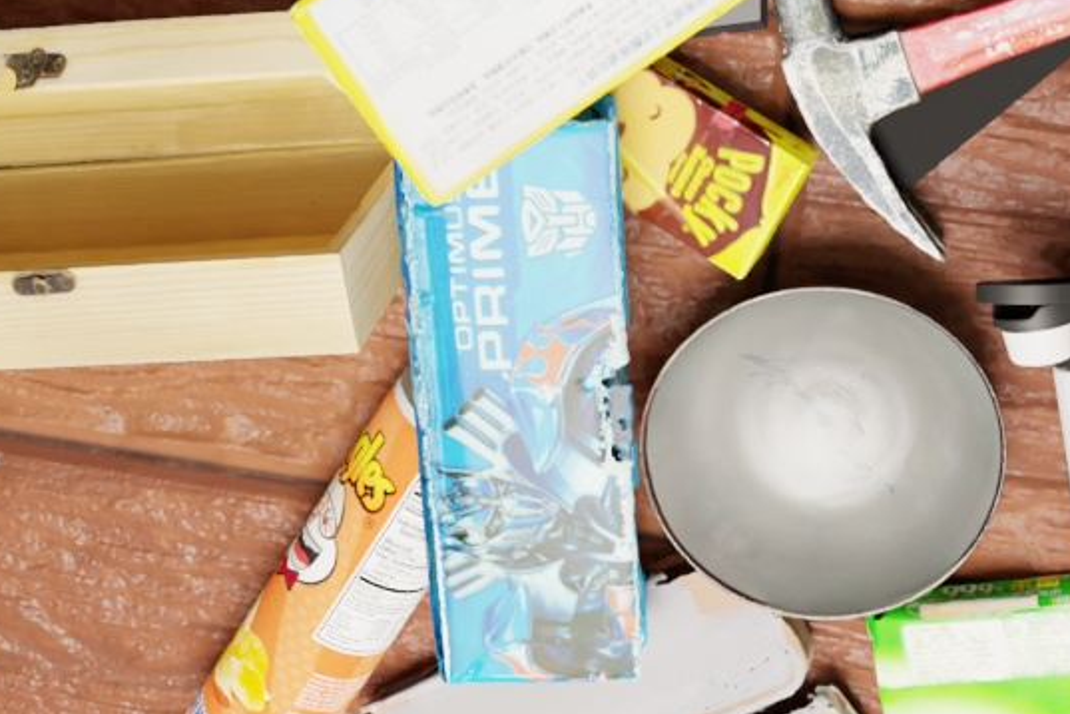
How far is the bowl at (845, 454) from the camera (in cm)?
77.9
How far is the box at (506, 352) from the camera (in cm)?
74.1
